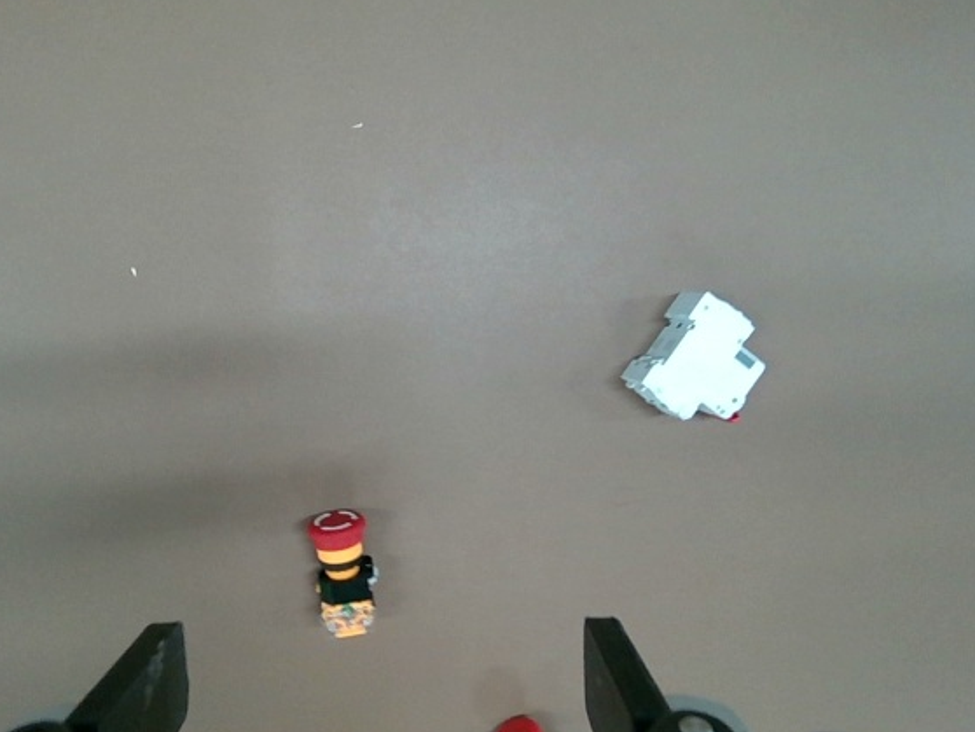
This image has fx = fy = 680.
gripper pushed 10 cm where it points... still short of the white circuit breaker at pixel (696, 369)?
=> Yes
